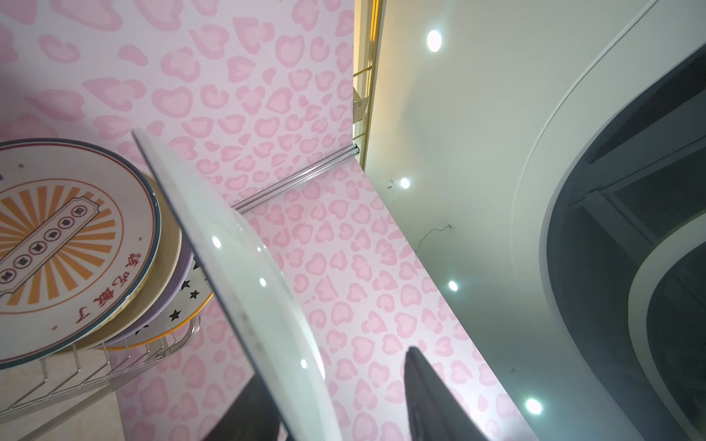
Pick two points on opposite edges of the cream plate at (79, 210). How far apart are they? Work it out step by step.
Physical size ≈ 18.6 cm
Edges: (80, 142), (80, 337)
Size in the image = 337 − 142 = 195 px
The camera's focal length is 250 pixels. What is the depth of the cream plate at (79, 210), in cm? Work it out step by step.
Distance from the camera = focal length × physical size ÷ size in the image = 250 × 18.6 ÷ 195 = 23.8 cm
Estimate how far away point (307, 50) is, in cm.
57.3
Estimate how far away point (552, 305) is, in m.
1.861
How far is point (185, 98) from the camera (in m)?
0.508
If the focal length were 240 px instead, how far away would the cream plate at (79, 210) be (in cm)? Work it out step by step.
Distance from the camera = focal length × physical size ÷ size in the image = 240 × 18.6 ÷ 195 = 22.9 cm
